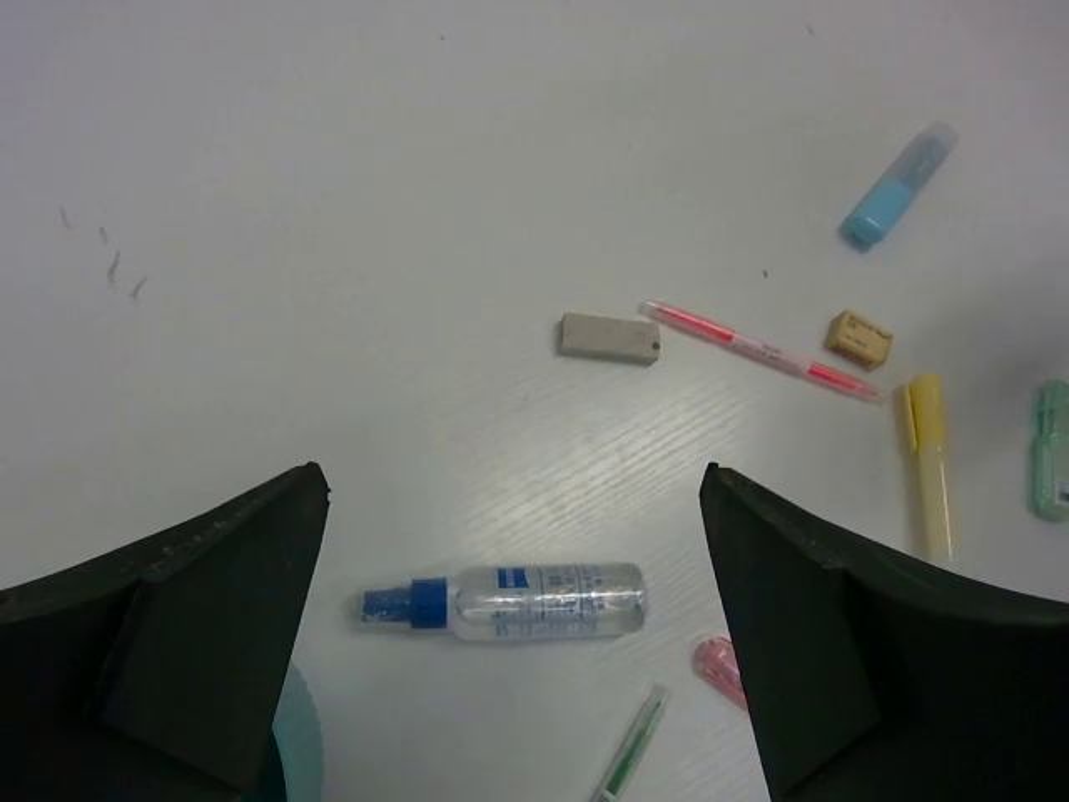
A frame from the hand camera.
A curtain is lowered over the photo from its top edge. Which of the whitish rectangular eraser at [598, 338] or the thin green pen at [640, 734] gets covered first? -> The whitish rectangular eraser
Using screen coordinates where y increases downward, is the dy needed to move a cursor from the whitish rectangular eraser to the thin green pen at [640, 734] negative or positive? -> Positive
